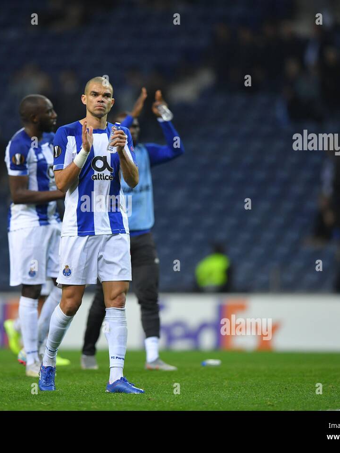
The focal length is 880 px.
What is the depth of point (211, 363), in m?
9.711
